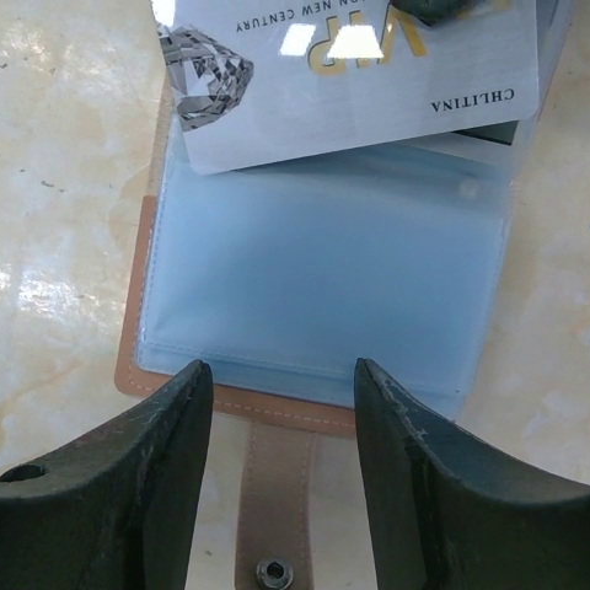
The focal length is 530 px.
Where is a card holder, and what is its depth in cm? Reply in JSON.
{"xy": [327, 255], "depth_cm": 14.5}
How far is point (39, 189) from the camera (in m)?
0.146
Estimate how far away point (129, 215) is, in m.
0.149
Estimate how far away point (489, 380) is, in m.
0.168
